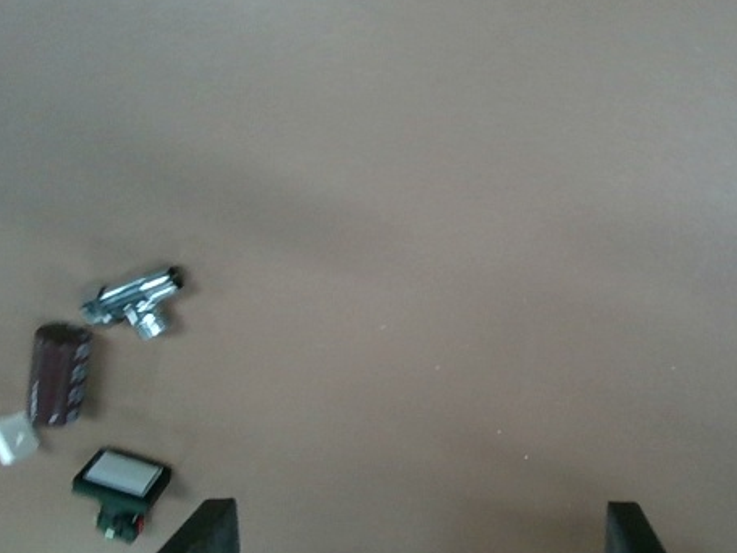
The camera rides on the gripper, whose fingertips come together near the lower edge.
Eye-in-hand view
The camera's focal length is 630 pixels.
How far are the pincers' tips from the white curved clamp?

0.369 m

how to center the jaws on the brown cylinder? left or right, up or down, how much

left 0.231 m; up 0.016 m

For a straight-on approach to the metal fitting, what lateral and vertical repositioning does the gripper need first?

left 0.183 m; up 0.044 m

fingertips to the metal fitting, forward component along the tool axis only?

0.209 m

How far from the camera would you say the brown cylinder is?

0.375 m

